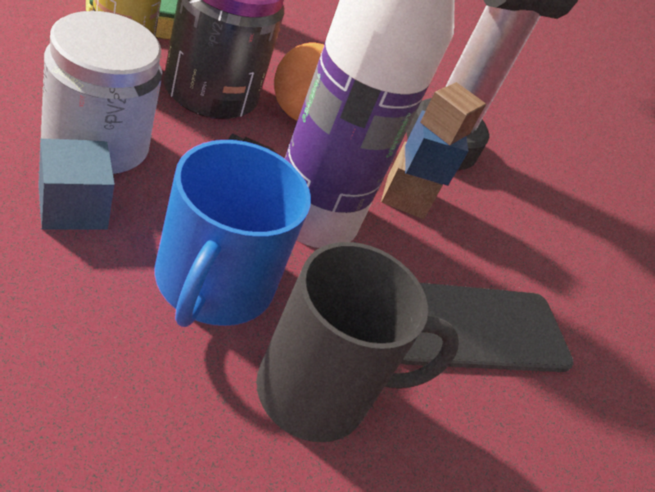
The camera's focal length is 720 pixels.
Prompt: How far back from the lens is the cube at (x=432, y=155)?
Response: 58.4 cm

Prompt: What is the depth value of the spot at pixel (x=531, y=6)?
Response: 58.3 cm

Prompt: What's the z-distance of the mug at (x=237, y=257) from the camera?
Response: 43.7 cm

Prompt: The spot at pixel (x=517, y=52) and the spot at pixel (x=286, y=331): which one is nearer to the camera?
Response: the spot at pixel (x=286, y=331)

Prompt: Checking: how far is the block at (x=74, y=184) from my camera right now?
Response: 47.3 cm

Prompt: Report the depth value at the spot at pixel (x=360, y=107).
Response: 47.3 cm

